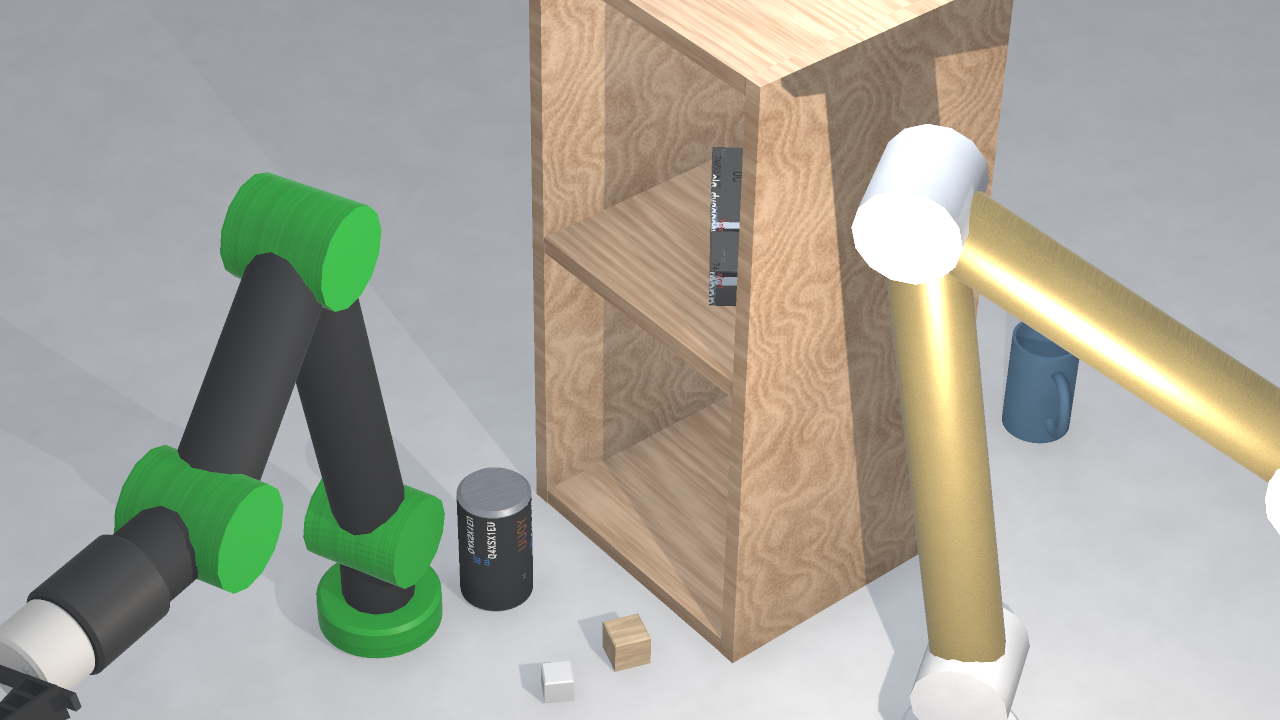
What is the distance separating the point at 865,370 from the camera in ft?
7.441

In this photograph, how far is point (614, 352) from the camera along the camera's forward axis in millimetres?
2479

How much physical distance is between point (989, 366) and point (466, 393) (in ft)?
1.722

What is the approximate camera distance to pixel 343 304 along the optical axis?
205.9 cm

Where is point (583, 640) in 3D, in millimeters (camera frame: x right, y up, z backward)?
(-50, -250, -2388)

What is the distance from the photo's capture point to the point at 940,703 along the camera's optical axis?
2.186 meters

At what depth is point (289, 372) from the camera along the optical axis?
79.22 inches

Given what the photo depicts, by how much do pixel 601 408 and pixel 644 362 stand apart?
0.194 feet

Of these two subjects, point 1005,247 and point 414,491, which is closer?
point 1005,247

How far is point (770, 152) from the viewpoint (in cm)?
203.4

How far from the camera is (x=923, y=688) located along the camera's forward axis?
218.2 centimetres

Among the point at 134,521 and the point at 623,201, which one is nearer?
the point at 134,521

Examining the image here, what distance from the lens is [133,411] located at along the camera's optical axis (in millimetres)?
2624

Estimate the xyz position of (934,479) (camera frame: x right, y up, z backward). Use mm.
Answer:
(226, -92, -2060)

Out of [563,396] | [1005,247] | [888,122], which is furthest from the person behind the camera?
[563,396]

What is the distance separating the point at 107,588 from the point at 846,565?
0.766 metres

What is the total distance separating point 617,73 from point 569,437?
1.261 ft
